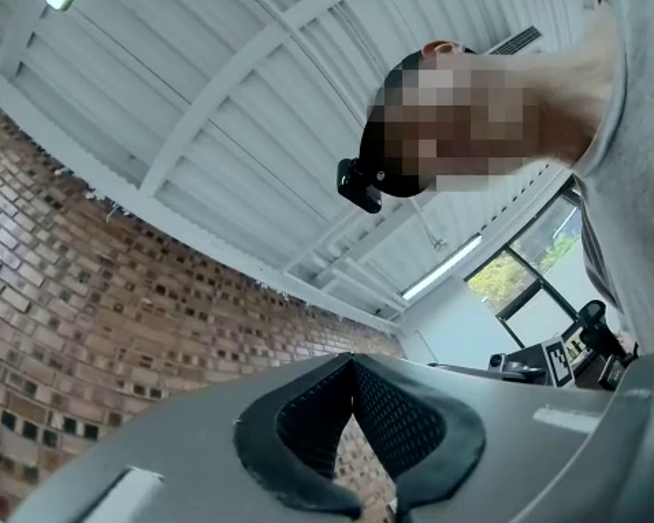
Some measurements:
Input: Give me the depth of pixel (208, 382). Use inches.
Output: 29.8 in
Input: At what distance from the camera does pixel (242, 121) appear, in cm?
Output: 111.6 cm
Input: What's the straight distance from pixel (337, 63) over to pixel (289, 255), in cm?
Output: 162.7 cm
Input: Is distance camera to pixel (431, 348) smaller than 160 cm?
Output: no
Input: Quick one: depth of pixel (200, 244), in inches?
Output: 48.2 in
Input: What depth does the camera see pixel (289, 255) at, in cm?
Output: 200.2 cm
